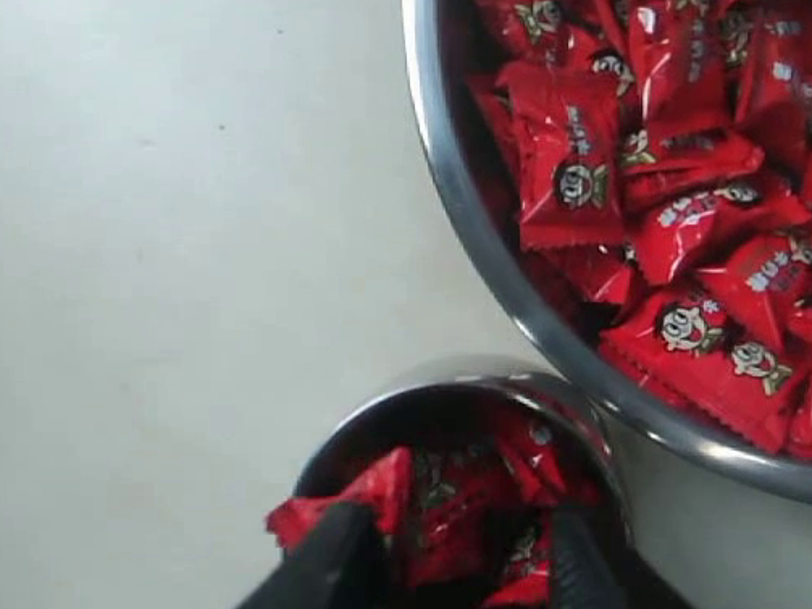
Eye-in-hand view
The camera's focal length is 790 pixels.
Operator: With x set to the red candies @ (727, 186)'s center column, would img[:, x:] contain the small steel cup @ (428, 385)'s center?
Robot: No.
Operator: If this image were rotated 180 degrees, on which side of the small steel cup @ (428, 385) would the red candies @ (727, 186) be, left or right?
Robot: Left.
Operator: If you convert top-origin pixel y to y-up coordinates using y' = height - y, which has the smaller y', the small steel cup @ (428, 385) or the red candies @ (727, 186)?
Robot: The small steel cup.
